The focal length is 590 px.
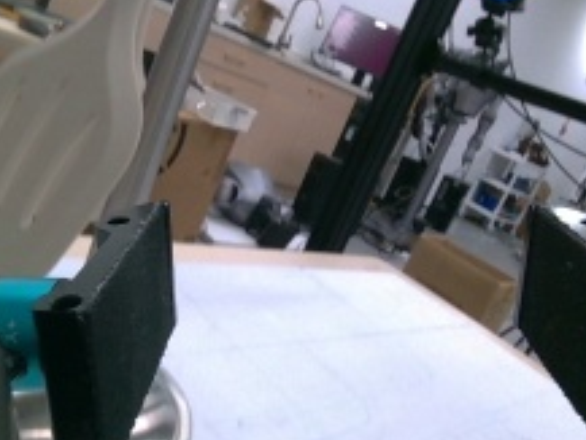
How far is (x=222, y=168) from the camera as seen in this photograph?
220.6 centimetres

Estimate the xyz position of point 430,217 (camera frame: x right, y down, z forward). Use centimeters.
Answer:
(97.2, -1.9, 415.0)

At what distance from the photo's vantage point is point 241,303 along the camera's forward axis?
1.695 ft

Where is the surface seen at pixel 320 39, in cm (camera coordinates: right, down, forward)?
(17.1, -114.9, 372.1)

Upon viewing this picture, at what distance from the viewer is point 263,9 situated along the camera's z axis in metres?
3.362

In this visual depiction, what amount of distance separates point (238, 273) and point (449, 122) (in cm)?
334.0

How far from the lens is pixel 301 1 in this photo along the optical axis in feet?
11.589

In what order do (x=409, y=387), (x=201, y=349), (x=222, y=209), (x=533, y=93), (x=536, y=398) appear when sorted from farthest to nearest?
(x=222, y=209)
(x=533, y=93)
(x=536, y=398)
(x=409, y=387)
(x=201, y=349)

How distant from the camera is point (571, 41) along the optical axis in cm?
550.3

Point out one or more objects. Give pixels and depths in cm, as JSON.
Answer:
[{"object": "hanging slotted spatula", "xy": [44, 152], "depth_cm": 21.2}]

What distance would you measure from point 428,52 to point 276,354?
3.946ft

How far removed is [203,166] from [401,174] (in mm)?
2066

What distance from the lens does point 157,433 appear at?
0.312 m

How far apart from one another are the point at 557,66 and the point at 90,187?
608.2 cm

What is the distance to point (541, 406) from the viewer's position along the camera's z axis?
0.587 meters

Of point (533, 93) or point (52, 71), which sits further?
point (533, 93)

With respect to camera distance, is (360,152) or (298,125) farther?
(298,125)

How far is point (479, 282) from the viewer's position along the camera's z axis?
2.306 metres
